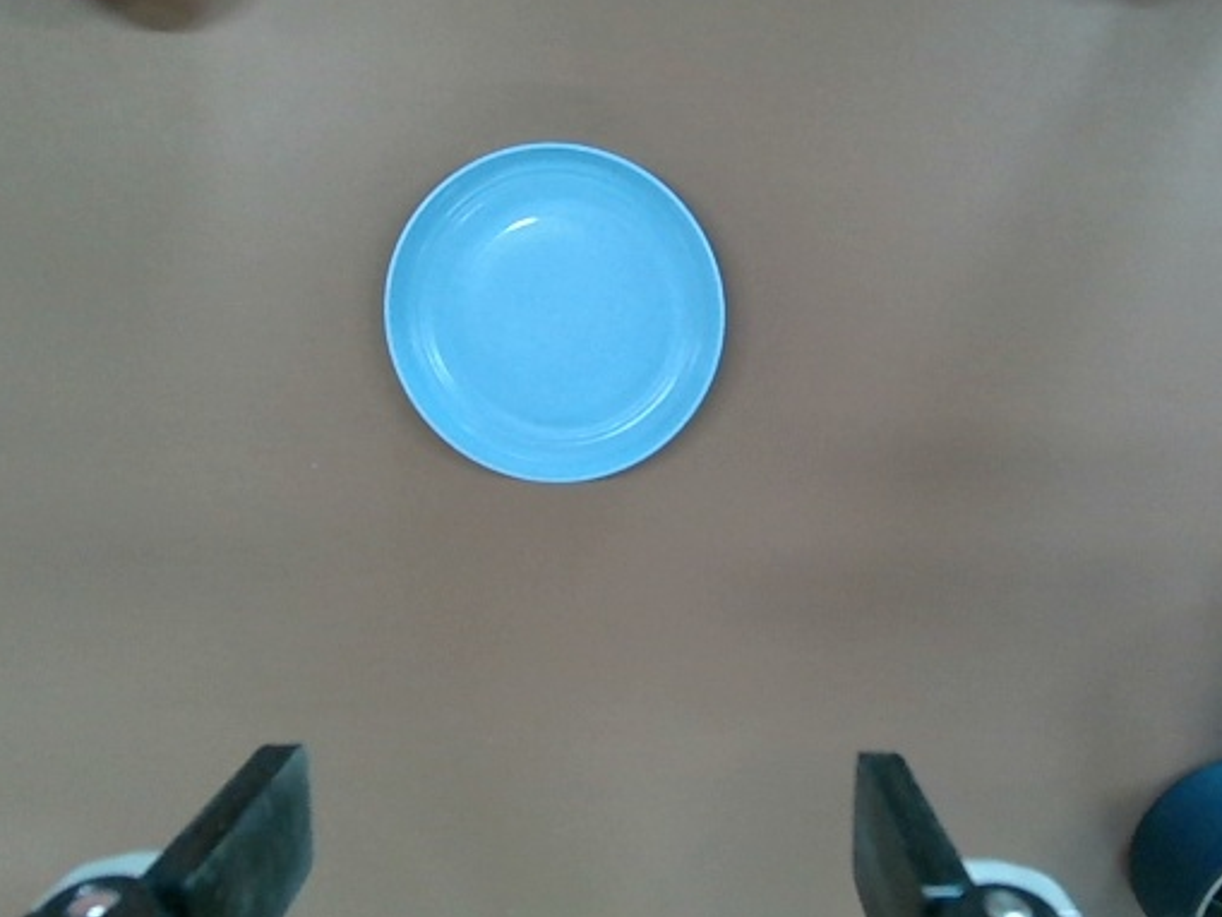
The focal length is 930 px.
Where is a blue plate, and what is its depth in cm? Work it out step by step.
Pixel: (553, 294)
Endpoints: (387, 313), (723, 313)
Size in the image = 723 - 387 = 336 px
Real size ~ 19.8 cm
Depth = focal length * real size / size in the image = 930 * 19.8 / 336 = 54.8 cm
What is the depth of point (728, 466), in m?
0.588
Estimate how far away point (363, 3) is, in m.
0.523
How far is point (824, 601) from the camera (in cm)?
61.0
